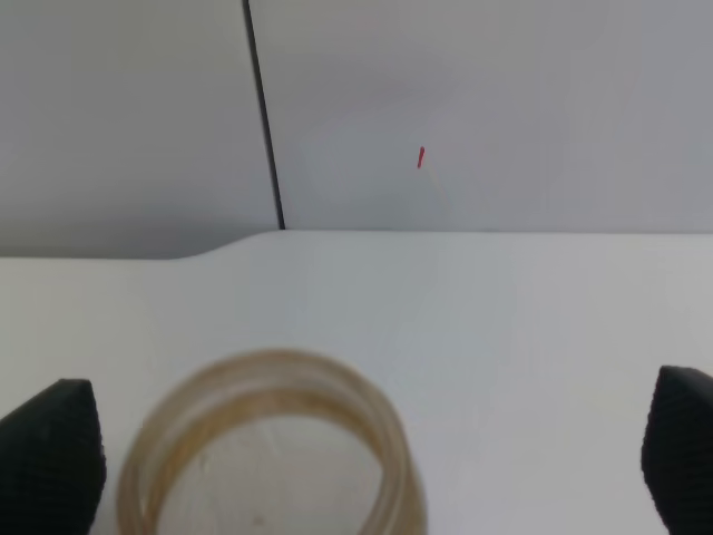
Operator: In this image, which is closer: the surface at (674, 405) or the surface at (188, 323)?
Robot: the surface at (674, 405)
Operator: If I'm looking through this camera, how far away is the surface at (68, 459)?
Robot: around 10.7 centimeters
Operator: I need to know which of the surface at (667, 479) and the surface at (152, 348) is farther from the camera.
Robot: the surface at (152, 348)
